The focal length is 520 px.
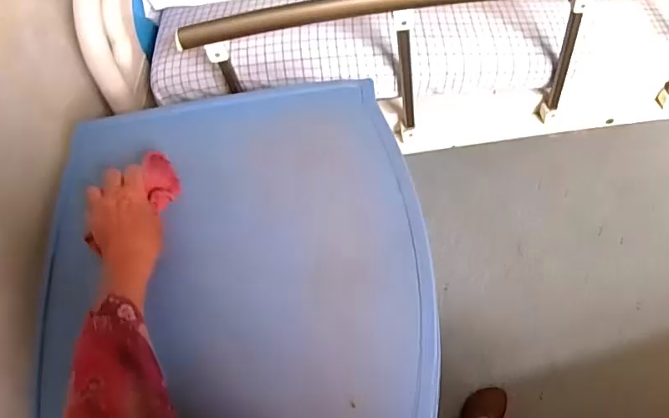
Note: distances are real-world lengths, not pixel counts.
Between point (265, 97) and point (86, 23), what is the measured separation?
33.5 cm

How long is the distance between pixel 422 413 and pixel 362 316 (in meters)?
0.103

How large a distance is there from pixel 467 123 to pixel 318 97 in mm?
369

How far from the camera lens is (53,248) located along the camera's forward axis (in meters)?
0.539

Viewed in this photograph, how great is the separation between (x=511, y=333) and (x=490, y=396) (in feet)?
0.546

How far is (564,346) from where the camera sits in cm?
103.6

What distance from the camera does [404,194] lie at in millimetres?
514

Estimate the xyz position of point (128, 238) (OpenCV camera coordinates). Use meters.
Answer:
(-0.202, 0.029, 0.473)

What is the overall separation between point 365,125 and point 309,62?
25.5 cm

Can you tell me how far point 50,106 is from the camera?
663 mm

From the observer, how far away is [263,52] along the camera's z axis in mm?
763

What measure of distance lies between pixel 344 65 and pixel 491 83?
0.238m

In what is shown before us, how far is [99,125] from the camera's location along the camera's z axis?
2.033ft

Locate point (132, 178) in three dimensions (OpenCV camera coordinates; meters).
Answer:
(-0.217, -0.030, 0.521)

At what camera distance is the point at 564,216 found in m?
1.180

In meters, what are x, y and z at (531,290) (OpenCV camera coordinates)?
(0.449, 0.193, 1.115)

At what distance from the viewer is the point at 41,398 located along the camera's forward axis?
1.497 ft

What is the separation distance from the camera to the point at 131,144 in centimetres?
59.0
